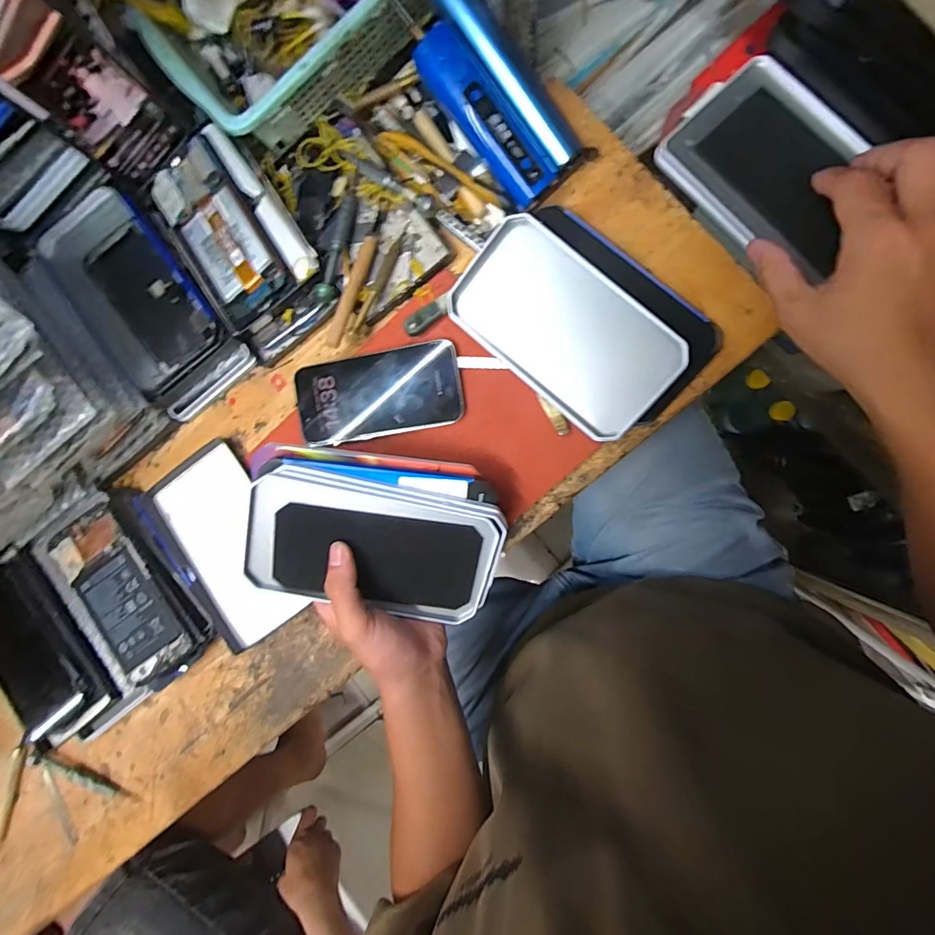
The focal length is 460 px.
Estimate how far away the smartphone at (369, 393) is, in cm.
40.5
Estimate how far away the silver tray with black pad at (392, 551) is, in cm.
34.3
